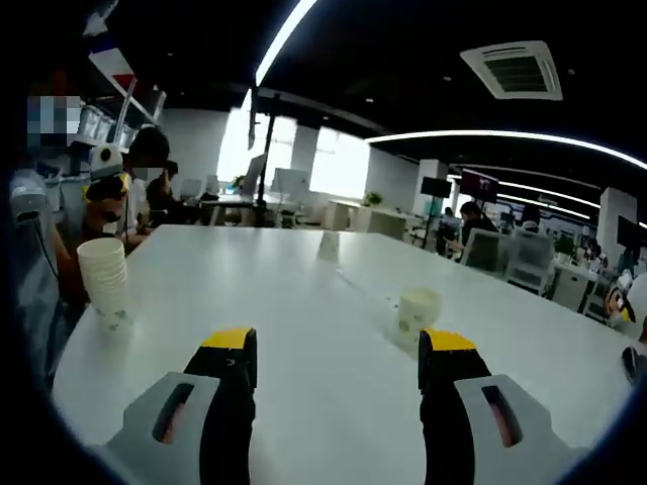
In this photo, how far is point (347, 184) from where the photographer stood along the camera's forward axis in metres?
5.977

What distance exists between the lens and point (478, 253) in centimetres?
135.9

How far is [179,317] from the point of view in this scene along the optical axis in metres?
0.250

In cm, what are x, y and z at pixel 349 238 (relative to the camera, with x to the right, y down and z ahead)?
(8.0, 1.0, 103.7)

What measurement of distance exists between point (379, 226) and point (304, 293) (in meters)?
3.867

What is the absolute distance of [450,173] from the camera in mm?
6157

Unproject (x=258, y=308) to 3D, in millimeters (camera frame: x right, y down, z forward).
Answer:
(-128, 124, 338)

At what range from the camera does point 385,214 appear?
13.290 ft

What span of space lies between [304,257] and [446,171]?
22.370 ft

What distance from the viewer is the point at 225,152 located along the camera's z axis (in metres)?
4.280

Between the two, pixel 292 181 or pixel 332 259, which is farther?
pixel 292 181

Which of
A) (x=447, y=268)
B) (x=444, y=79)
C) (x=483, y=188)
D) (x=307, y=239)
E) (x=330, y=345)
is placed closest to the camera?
(x=330, y=345)

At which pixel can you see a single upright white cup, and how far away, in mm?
(418, 308), 261 mm

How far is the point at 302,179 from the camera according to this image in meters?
5.243

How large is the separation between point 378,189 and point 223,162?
448.0 centimetres

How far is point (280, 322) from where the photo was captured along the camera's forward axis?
311mm

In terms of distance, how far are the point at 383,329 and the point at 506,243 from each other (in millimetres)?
1656

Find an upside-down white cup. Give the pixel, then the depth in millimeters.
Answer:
[328,246], 653 millimeters
